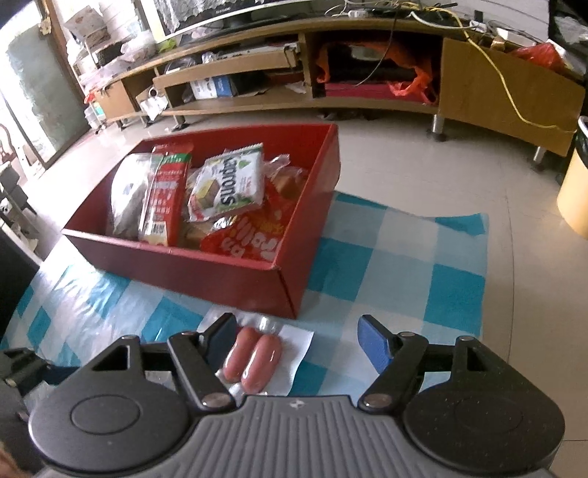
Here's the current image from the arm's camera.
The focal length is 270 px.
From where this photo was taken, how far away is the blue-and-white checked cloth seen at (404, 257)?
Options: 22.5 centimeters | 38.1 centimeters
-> 22.5 centimeters
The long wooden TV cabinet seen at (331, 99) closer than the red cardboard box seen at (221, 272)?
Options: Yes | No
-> No
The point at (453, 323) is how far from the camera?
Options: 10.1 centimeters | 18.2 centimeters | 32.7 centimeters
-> 18.2 centimeters
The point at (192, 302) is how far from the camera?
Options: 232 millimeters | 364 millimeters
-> 232 millimeters
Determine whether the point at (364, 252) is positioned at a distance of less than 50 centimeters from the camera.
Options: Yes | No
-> Yes
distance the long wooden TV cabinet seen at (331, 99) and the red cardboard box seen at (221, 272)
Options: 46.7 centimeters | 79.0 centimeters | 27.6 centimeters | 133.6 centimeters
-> 79.0 centimeters
